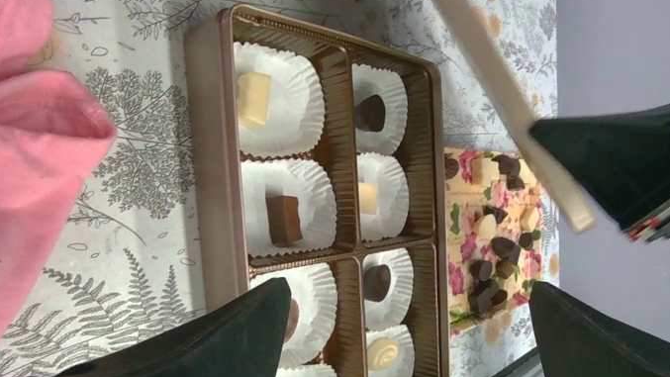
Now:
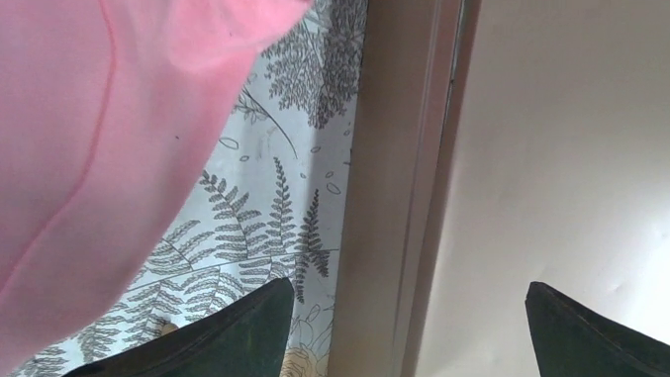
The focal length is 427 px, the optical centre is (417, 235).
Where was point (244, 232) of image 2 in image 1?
[106, 311]
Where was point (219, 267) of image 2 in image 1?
[87, 342]
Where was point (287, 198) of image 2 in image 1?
[143, 277]
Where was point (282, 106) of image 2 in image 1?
[123, 209]
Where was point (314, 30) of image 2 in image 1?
[141, 146]
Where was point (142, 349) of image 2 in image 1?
on the gripper
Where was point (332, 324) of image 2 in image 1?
hidden
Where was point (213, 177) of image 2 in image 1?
[68, 275]
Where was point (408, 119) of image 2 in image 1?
[224, 201]
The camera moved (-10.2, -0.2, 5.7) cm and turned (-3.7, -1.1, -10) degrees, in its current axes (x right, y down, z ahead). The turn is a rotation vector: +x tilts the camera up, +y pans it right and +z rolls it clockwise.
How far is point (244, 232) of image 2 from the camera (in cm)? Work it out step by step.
In image 1: (106, 311)
Lens distortion: small
Without the rotation = (106, 311) rotated by (3.7, 1.1, 10) degrees = (114, 229)
Parallax in x = 114 - 244 = -130 px
Pixels from centre = 114 - 417 = -303 px
Depth = (focal length · move right - pixels from centre · move ahead) / parallax = (427 · (-10.2) - (-303) · 5.7) / (-130) = (-4355.4 - (-1727.1)) / (-130) = -2628.3 / (-130) = 20.2 cm
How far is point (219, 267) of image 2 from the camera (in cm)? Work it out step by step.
In image 1: (87, 342)
Lens distortion: small
Without the rotation = (87, 342) rotated by (3.7, 1.1, 10) degrees = (92, 255)
Parallax in x = 92 - 219 = -127 px
Pixels from centre = 92 - 417 = -325 px
Depth = (focal length · move right - pixels from centre · move ahead) / parallax = (427 · (-10.2) - (-325) · 5.7) / (-127) = (-4355.4 - (-1852.5)) / (-127) = -2502.9 / (-127) = 19.7 cm
